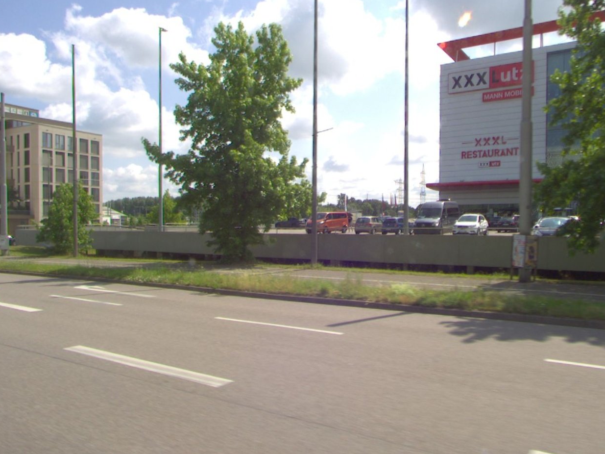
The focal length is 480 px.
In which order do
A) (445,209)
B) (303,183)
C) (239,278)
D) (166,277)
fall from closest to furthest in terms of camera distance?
(239,278), (166,277), (303,183), (445,209)

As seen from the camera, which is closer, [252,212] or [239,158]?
[239,158]

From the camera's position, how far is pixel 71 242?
29.8m

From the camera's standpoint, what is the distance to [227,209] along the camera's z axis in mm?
19850

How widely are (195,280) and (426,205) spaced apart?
24.4 m

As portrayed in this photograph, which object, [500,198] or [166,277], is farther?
[500,198]

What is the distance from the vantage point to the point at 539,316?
8.33 meters

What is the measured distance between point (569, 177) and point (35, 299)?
1418 centimetres

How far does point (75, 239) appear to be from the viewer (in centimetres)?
2767

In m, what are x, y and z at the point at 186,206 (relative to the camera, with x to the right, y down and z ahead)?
(-5.07, -0.88, 21.72)

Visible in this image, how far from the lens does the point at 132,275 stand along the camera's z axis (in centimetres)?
1584

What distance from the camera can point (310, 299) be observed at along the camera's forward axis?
37.1ft

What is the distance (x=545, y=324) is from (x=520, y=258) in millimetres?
5095

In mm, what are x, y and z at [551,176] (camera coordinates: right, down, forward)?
(6844, -1332, 12727)

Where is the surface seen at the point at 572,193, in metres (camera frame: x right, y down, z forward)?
(6.83, -0.81, 11.66)

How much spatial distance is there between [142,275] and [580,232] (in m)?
13.0

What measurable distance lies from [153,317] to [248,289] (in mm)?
3848

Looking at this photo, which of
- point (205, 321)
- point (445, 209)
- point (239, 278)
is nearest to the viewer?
point (205, 321)

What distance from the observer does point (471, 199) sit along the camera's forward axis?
71.6 metres

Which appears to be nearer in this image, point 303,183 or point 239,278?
point 239,278

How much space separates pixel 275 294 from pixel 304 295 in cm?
83

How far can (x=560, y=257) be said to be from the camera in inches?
713

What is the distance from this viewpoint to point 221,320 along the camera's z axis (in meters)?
8.80
